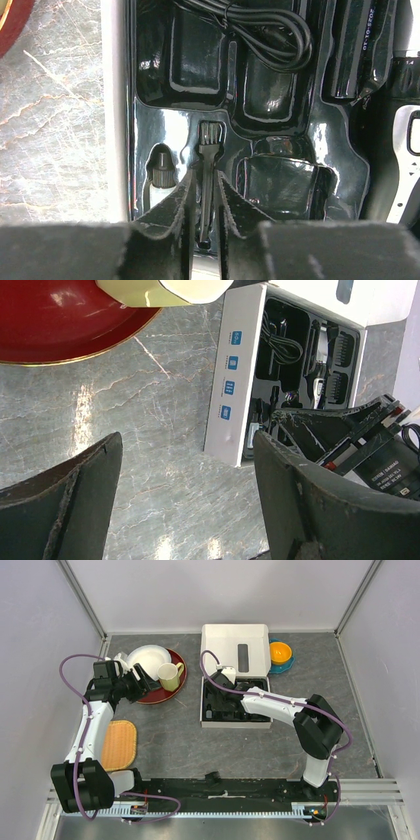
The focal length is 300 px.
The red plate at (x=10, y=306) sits nine inches from the camera.
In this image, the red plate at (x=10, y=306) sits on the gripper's left.
